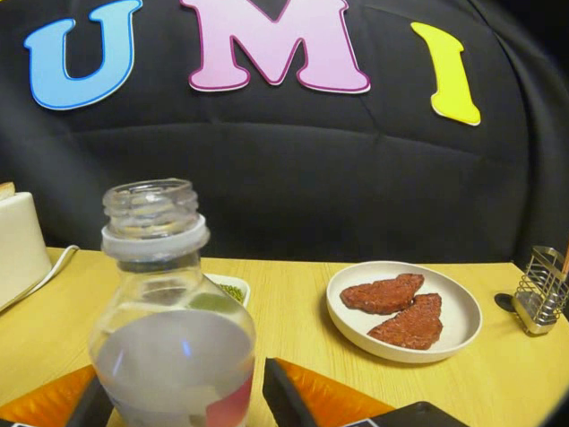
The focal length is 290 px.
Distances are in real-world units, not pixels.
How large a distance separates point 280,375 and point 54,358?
240mm

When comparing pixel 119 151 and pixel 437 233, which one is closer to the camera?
pixel 119 151

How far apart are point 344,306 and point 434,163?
0.415m

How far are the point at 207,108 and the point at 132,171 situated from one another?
0.200m

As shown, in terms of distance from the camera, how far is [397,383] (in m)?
0.191

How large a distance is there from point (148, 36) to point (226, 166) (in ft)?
1.160

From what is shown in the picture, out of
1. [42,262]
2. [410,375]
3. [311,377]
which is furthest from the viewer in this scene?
[42,262]

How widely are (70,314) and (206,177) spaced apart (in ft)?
1.162

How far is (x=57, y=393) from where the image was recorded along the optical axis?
70 mm

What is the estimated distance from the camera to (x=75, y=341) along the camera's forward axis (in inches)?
8.57

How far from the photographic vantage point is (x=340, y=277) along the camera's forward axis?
0.349 metres

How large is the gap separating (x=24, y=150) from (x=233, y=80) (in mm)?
499

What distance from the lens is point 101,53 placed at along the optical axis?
1.427 feet

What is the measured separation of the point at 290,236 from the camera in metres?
0.560

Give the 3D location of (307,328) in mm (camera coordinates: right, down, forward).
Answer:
(29, 128, 272)

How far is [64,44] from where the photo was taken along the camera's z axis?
0.413 meters

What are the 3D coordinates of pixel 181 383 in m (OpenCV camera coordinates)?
(-0.028, 0.059, 0.071)

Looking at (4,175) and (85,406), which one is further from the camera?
(4,175)

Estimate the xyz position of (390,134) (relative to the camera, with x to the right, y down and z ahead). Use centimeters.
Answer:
(21.4, -17.5, 52.9)

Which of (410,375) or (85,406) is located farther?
(410,375)

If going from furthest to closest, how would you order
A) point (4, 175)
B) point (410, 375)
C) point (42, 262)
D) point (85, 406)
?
point (4, 175), point (42, 262), point (410, 375), point (85, 406)

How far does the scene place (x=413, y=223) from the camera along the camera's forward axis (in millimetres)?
576

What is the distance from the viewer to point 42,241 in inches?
13.22
